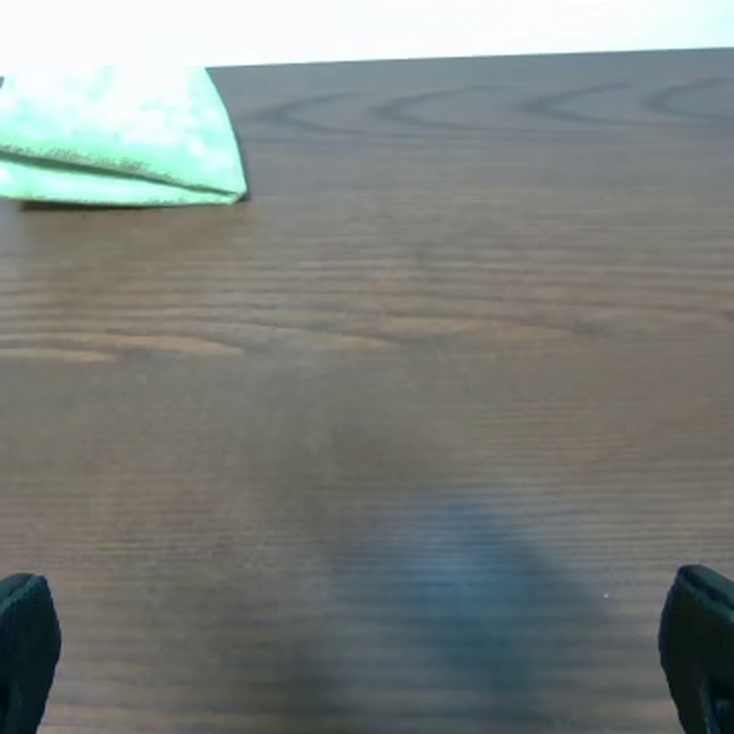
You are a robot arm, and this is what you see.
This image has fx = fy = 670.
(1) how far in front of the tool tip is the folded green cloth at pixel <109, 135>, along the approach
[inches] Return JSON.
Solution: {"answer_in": 13}
